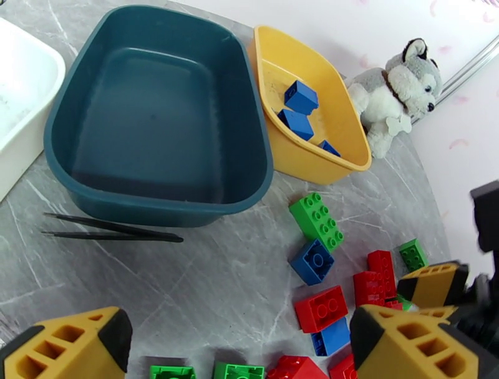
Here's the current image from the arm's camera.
Prompt: If a curtain were drawn across the photo starting from the left edge, would the plush husky be hidden before the centre is?
Response: no

Prompt: If a laser dot intended for the plush husky fell on the blue brick near column 312, row 262, would the dot be off to the right or left of where it should be?
Response: left

Prompt: Applying a synthetic depth-of-field filter focused right near the lens, which would lose less detail, the plush husky or the blue brick near column 312, row 262?
Response: the blue brick

